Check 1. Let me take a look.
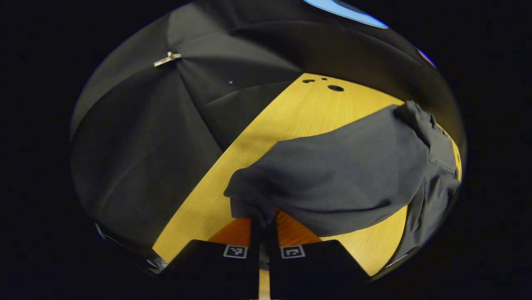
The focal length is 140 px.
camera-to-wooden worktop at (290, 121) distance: 24.3 centimeters
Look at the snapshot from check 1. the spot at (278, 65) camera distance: 37.4 centimeters
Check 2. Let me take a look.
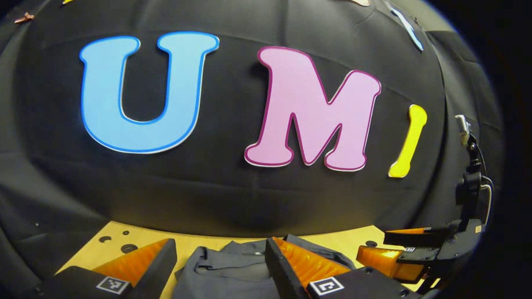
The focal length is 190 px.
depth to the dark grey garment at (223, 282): 33.9 centimeters
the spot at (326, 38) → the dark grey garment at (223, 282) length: 74.1 centimeters
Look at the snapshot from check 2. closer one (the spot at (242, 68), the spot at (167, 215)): the spot at (242, 68)
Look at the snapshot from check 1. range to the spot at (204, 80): 35.8 centimeters
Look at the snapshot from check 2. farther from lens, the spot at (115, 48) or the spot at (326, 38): the spot at (326, 38)
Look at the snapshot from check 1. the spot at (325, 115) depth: 24.6 centimeters
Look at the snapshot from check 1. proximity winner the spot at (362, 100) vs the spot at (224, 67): the spot at (362, 100)
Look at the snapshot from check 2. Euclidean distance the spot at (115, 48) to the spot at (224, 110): 31.4 centimeters
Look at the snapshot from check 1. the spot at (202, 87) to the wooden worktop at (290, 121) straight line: 35.5 centimeters
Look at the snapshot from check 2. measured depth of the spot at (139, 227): 45.9 centimeters
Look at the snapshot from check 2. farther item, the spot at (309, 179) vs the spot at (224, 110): the spot at (309, 179)
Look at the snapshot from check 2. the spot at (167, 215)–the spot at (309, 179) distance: 39.8 centimeters
